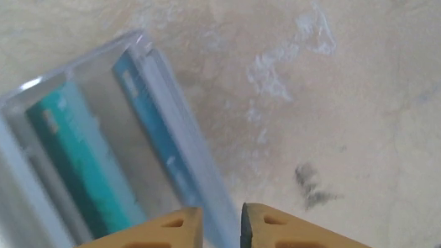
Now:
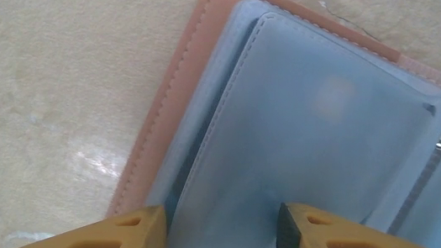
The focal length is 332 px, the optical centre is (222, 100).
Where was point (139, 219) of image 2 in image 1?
on the gripper
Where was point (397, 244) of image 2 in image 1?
on the gripper
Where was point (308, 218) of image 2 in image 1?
on the gripper
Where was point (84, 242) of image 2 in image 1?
on the gripper
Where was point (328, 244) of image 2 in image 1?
on the gripper
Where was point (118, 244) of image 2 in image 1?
on the gripper
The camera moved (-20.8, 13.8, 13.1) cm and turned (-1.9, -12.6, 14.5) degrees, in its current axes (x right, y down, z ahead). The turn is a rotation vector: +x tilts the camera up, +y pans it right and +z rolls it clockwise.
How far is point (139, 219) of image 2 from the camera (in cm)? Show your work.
Match in image 1: it moves with the camera, so can't triangulate
Depth ~ 8.1 cm
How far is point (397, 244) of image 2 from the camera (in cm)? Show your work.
Match in image 1: it moves with the camera, so can't triangulate
Depth ~ 6.9 cm
